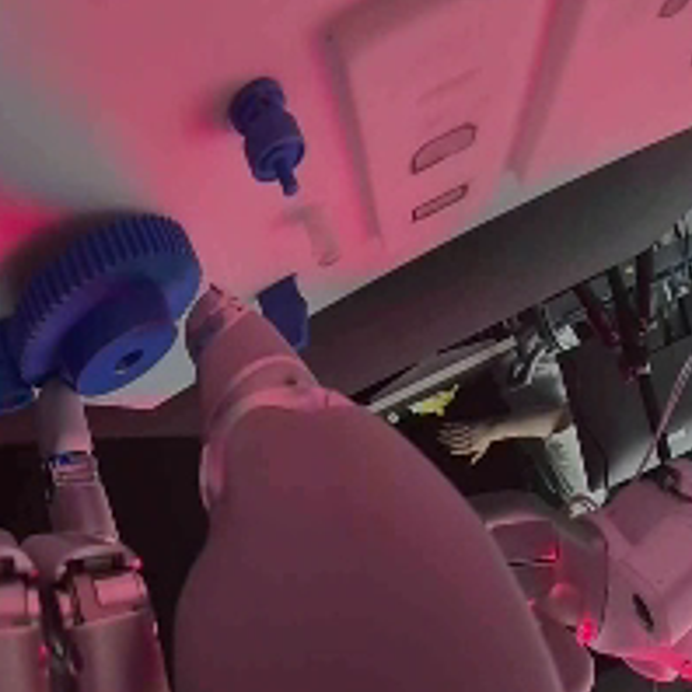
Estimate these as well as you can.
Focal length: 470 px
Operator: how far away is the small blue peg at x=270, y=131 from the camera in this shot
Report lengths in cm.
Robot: about 10.4 centimeters
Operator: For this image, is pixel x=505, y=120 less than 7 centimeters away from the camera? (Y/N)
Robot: N
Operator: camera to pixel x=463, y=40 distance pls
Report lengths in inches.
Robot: about 4.4 inches
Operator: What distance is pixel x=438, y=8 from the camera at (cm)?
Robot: about 10.0 centimeters
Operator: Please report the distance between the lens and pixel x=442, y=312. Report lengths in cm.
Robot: about 43.2 centimeters
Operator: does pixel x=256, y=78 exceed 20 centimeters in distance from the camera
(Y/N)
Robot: N
